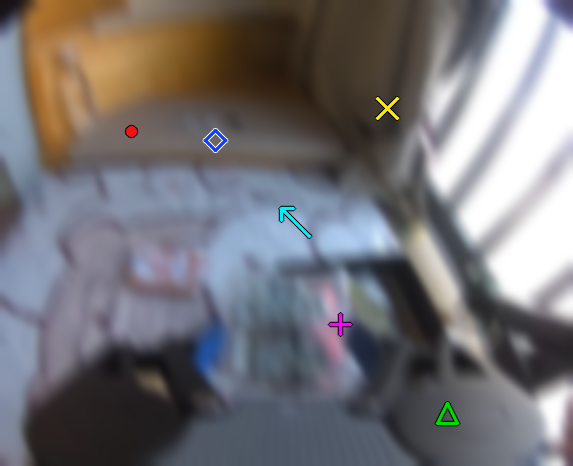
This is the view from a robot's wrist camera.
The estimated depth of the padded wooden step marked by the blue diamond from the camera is 42.3 cm.
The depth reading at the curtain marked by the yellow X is 44.6 cm.
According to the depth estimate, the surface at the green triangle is 4.9 cm from the camera.
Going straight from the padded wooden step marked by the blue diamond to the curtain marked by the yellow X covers 34.3 cm.
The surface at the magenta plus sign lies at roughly 13.4 cm from the camera.
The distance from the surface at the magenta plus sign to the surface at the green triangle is 8.6 cm.
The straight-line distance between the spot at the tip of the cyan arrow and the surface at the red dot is 32.3 cm.
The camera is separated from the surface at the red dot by 39.3 cm.
